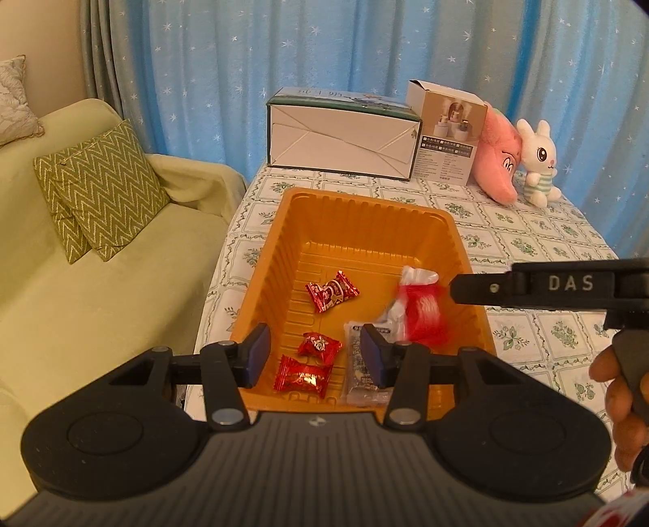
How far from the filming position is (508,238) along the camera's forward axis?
1.436ft

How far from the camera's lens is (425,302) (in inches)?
10.48

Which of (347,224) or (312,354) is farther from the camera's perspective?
(347,224)

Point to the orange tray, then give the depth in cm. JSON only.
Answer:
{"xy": [365, 211], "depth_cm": 36.7}

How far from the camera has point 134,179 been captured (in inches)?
34.21

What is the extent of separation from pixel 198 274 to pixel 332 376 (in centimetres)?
64.6

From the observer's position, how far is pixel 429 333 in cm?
25.4

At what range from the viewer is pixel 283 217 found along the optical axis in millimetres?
323

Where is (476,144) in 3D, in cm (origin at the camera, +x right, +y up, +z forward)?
(31.3, 22.0, 50.7)

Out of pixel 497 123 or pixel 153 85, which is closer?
pixel 497 123

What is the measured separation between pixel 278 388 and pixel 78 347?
0.649m

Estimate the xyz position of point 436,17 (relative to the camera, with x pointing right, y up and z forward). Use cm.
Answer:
(31.2, 62.5, 56.0)

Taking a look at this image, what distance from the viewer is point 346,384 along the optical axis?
237mm

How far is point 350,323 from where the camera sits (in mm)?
283

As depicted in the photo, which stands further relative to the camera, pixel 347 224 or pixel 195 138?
pixel 195 138

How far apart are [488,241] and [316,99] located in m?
0.387

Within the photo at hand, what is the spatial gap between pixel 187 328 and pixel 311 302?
57.2cm

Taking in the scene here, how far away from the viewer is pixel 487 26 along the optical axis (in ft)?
1.616
